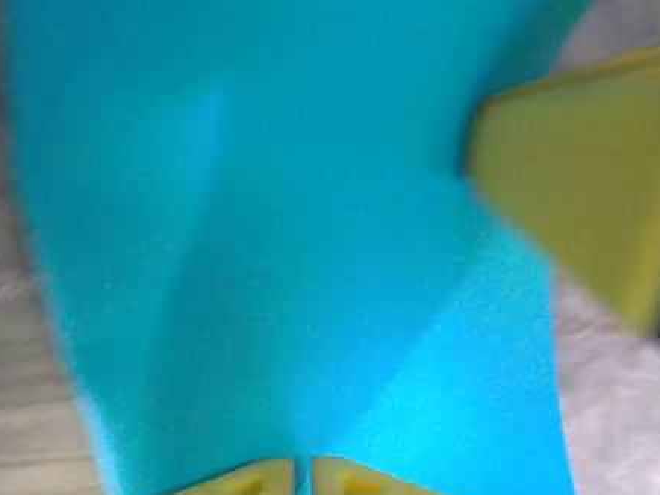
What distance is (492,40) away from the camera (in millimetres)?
105

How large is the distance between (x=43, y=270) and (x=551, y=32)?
0.327ft

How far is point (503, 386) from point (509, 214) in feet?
0.165

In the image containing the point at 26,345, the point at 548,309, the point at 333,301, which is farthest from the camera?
the point at 548,309

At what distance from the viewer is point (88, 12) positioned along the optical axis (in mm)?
62

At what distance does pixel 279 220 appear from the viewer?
0.276 ft

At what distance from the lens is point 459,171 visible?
107 mm

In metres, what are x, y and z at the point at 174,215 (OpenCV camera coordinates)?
(-0.019, -0.004, 0.073)

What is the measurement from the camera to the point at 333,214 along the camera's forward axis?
0.091m

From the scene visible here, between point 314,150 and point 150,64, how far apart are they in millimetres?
27

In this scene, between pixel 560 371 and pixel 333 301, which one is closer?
pixel 333 301

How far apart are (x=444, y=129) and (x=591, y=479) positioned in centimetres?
12.8

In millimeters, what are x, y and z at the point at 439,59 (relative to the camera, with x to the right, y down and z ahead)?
(18, -30, 98)

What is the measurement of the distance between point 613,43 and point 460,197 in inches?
2.15

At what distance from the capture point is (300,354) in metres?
0.092

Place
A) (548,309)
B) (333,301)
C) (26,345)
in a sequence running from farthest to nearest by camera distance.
1. (548,309)
2. (333,301)
3. (26,345)

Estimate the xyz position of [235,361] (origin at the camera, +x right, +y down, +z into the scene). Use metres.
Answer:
(-0.014, 0.016, 0.084)

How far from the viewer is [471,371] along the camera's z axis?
4.87 inches

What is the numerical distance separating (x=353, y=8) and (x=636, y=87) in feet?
0.128

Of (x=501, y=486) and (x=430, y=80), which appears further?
(x=501, y=486)

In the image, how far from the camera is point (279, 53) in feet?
0.257

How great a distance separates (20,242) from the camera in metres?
0.062

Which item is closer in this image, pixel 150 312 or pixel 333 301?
pixel 150 312
